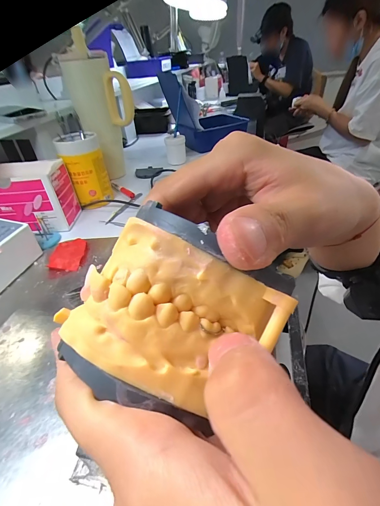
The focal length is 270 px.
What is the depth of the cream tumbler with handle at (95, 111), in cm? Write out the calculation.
Endpoints: (79, 24), (115, 179)
True size ≈ 35.6 cm
Size in the image = √((115 − 79)² + (179 − 24)²) = 159 px
Distance from the camera = focal length × true size ÷ size in the image = 270 × 35.6 ÷ 159 = 60.5 cm
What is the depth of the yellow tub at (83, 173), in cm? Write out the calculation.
Endpoints: (72, 133), (96, 202)
True size ≈ 15.0 cm
Size in the image = √((96 − 72)² + (202 − 133)²) = 73 px
Distance from the camera = focal length × true size ÷ size in the image = 270 × 15.0 ÷ 73 = 55.5 cm
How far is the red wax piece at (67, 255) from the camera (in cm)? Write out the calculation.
Endpoints: (50, 255), (85, 255)
True size ≈ 5.7 cm
Size in the image = 85 − 50 = 35 px
Distance from the camera = focal length × true size ÷ size in the image = 270 × 5.7 ÷ 35 = 44.0 cm
